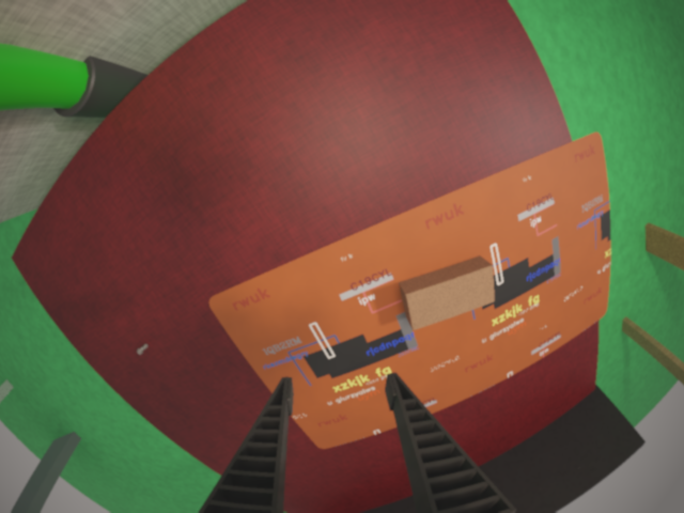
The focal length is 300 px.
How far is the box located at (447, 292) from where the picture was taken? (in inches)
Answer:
around 13.8in
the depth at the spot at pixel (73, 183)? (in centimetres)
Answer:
around 29.2cm
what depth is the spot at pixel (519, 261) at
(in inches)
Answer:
around 15.2in
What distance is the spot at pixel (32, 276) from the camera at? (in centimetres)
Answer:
around 32.8cm
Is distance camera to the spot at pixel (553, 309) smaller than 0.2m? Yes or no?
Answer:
no
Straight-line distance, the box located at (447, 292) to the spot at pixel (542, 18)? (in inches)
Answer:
around 52.8in
